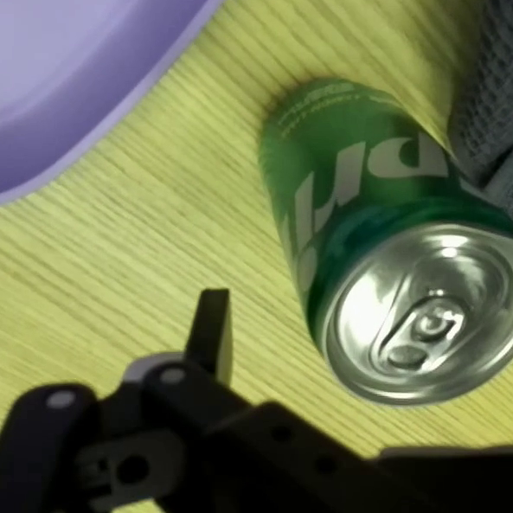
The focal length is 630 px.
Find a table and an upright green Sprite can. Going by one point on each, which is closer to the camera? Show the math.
Table: pixel (70, 298), depth ≈ 25.5 cm
Upright green Sprite can: pixel (328, 160), depth ≈ 18.0 cm
Comparison: 18.0 < 25.5
Answer: upright green Sprite can
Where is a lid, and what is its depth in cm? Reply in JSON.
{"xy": [432, 325], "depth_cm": 15.7}
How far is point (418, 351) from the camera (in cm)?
15.9
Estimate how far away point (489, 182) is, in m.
0.246
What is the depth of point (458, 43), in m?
0.225
